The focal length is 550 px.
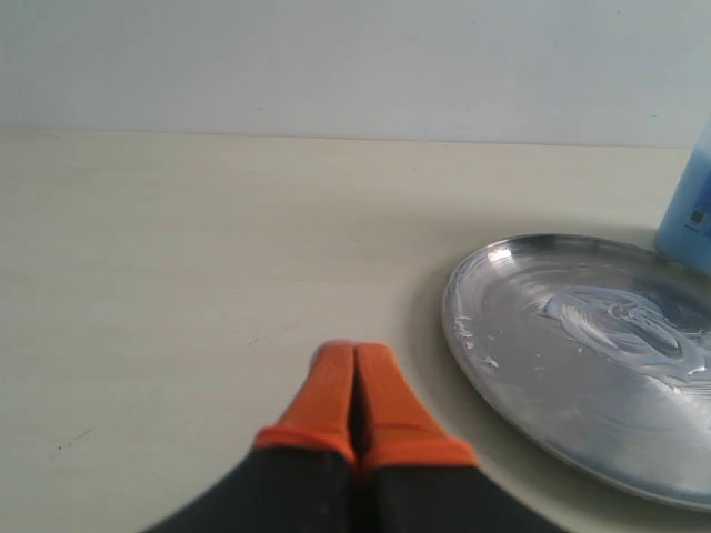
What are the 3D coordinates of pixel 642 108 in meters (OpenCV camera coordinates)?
(0.366, -0.169, 0.698)

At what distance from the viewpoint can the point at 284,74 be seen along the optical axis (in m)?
0.622

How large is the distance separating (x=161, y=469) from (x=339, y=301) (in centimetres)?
16.7

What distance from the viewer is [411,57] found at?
62.7 cm

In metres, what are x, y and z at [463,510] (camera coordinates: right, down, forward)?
(0.013, 0.031, 0.063)

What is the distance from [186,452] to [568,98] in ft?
1.960

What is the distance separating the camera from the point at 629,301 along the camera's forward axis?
0.424m

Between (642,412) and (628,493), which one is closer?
(628,493)

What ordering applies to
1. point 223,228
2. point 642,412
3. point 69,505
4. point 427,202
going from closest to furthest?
point 69,505 < point 642,412 < point 223,228 < point 427,202

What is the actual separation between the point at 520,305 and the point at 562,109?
376 mm

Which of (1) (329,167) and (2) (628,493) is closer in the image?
(2) (628,493)

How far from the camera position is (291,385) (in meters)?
0.336

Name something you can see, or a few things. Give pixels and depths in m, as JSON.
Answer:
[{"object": "plate", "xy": [578, 355], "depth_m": 0.369}]

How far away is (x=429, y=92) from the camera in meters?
0.654

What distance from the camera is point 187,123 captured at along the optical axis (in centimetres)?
64.2

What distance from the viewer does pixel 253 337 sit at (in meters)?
0.369

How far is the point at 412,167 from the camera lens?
618mm

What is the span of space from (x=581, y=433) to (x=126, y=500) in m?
0.244
